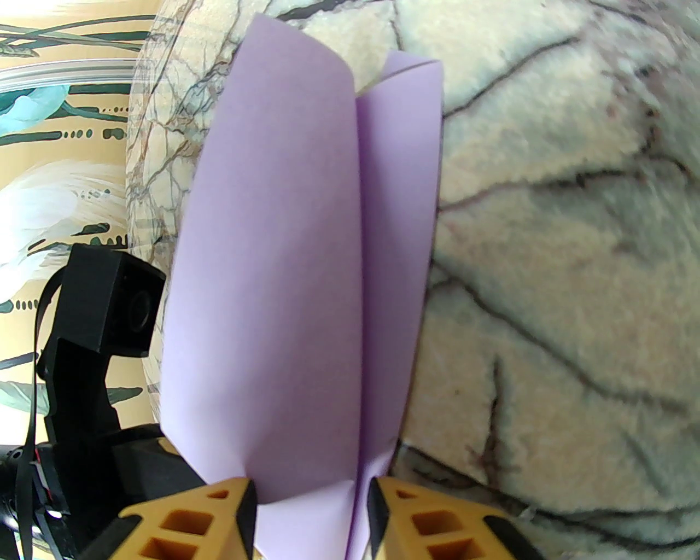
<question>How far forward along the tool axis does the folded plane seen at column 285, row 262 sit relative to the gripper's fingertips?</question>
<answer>1.5 centimeters in the pointing direction.</answer>
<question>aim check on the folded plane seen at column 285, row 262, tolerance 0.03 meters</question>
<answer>No.</answer>
